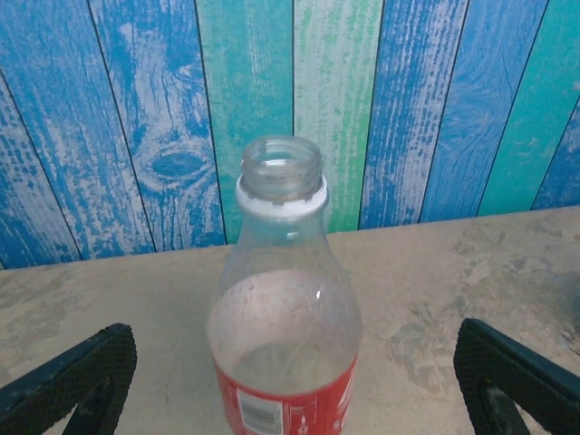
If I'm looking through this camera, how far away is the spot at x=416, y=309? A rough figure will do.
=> It's about 38 cm away.
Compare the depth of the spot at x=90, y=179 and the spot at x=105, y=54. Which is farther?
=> I'd go with the spot at x=90, y=179.
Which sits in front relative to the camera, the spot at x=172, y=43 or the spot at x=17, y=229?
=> The spot at x=172, y=43 is closer.
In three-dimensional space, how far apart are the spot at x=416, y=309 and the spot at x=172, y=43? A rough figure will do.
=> The distance is about 37 cm.
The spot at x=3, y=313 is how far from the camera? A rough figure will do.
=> Roughly 38 cm from the viewpoint.
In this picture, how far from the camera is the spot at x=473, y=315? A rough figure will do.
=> It's 38 cm away.
